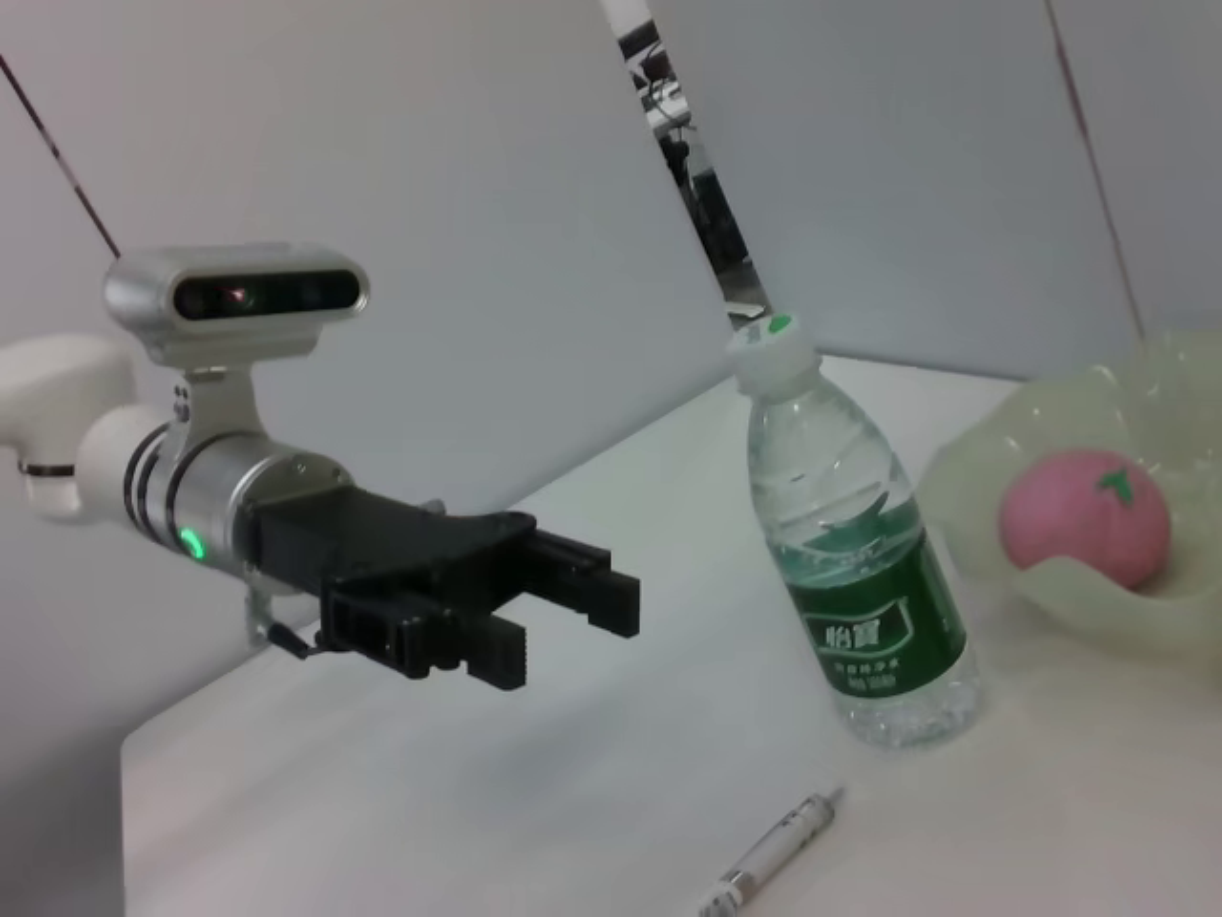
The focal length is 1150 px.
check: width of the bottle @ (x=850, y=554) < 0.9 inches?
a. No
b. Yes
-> a
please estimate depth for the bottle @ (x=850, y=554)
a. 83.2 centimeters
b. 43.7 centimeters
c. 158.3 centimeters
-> b
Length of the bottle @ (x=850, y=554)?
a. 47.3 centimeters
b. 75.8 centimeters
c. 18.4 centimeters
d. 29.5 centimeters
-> c
